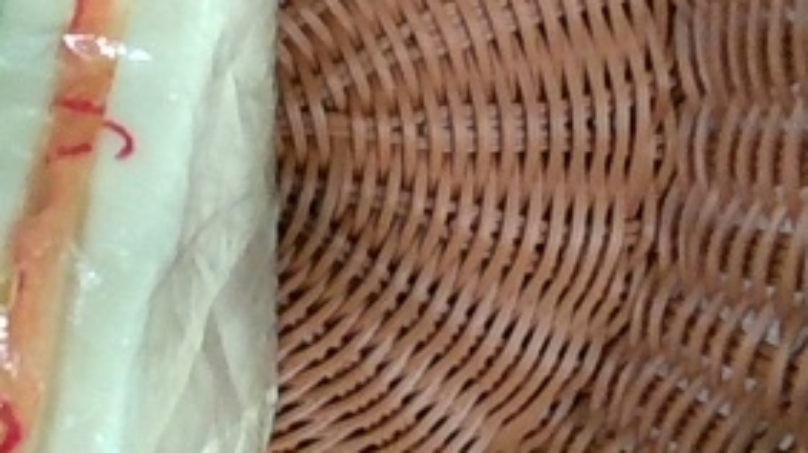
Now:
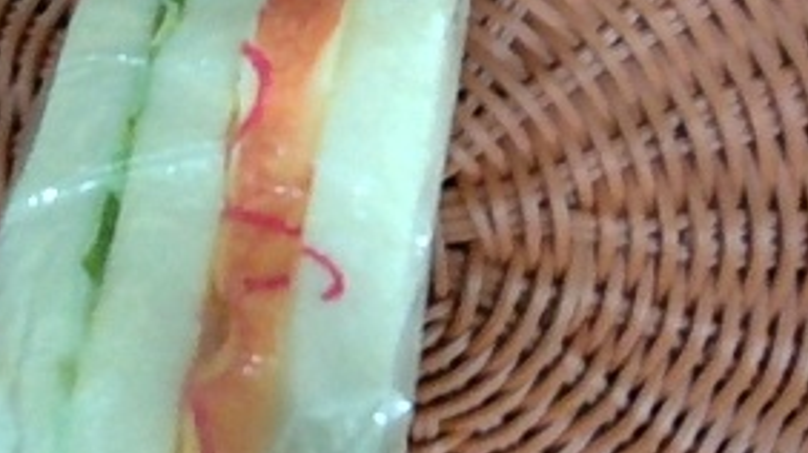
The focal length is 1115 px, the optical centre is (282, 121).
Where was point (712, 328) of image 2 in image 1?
[451, 206]
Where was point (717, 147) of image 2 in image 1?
[443, 52]
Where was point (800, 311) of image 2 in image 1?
[523, 188]
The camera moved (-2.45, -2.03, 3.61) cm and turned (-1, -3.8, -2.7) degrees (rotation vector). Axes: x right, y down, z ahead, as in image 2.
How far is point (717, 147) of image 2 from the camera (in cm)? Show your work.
In image 1: (443, 52)
Lens distortion: small
With the camera's turn undone = (443, 52) rotated by (1, 3.8, 2.7) degrees = (523, 41)
Parallax in x = 523 - 717 = -194 px
Pixels from centre = 523 - 282 = 241 px
Depth = (focal length * move right - pixels from centre * move ahead) / parallax = (1115 * (-2.45) - 241 * 3.61) / (-194) = (-2731.75 - 870.01) / (-194) = -3601.76 / (-194) = 18.6 cm
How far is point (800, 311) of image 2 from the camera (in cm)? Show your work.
In image 1: (523, 188)
Lens distortion: small
With the camera's turn undone = (523, 188) rotated by (1, 3.8, 2.7) degrees = (598, 183)
Parallax in x = 598 - 800 = -202 px
Pixels from centre = 598 - 282 = 316 px
Depth = (focal length * move right - pixels from centre * move ahead) / parallax = (1115 * (-2.45) - 316 * 3.61) / (-202) = (-2731.75 - 1140.76) / (-202) = -3872.51 / (-202) = 19.2 cm
